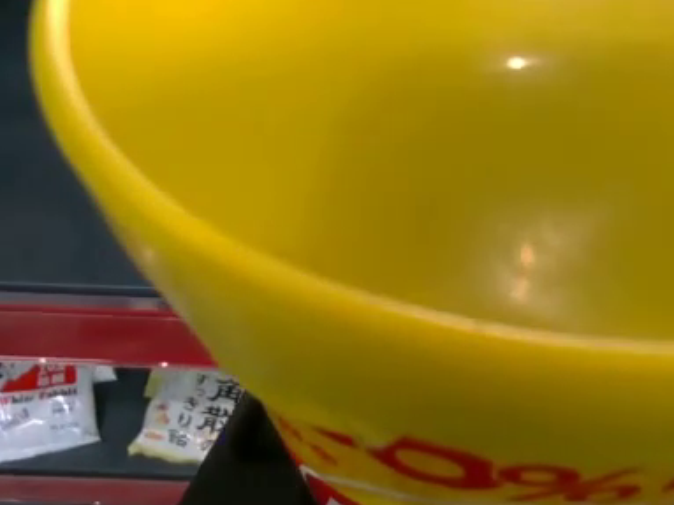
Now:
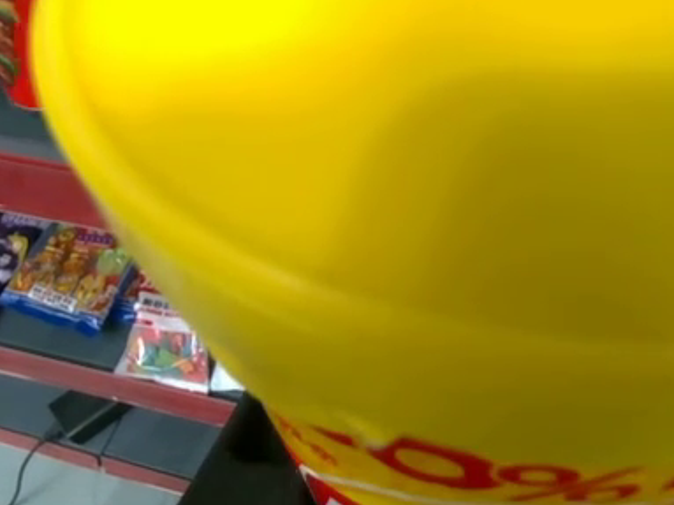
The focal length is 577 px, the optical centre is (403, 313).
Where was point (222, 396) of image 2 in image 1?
out of view
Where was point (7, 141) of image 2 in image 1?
out of view
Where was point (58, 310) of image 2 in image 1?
out of view
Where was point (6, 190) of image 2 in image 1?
out of view
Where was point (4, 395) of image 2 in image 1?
out of view
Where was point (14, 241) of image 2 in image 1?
out of view
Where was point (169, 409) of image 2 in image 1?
out of view
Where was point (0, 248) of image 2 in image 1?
out of view
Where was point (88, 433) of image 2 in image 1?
out of view
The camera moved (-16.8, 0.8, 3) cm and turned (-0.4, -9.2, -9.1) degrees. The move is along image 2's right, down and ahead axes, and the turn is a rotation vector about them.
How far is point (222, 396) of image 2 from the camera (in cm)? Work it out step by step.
Match in image 1: out of view, so can't triangulate
Depth by eye ≈ 72.2 cm
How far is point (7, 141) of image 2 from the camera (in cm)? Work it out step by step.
Match in image 1: out of view, so can't triangulate
Depth by eye ≈ 35.7 cm
